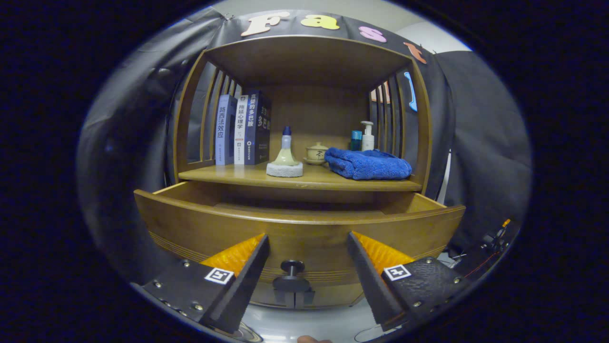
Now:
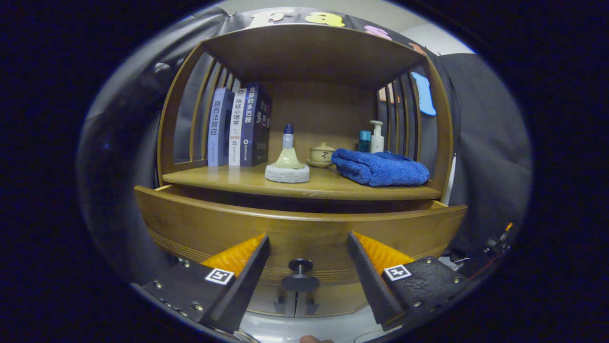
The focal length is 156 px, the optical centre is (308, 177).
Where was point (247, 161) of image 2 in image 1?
[250, 160]
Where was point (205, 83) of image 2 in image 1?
[211, 90]
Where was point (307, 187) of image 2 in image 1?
[301, 180]
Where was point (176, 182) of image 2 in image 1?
[190, 178]
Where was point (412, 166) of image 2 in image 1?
[393, 162]
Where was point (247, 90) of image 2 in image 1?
[249, 97]
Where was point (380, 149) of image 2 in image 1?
[370, 148]
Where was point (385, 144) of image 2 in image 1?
[375, 143]
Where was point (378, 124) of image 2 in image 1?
[368, 124]
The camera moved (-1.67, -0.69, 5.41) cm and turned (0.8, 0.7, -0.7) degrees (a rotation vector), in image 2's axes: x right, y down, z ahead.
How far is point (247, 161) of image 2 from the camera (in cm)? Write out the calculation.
Same point in image 1: (250, 160)
Lens distortion: small
Corrected for the turn = (250, 160) rotated by (-0.8, -0.7, 0.7) degrees = (248, 161)
Disparity in x = 248 − 247 = 1 px, too small to triangulate
Depth ≈ 37.2 cm
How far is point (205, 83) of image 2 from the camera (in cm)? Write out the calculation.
Same point in image 1: (211, 90)
Lens distortion: too large to triangulate
Depth ≈ 24.0 cm
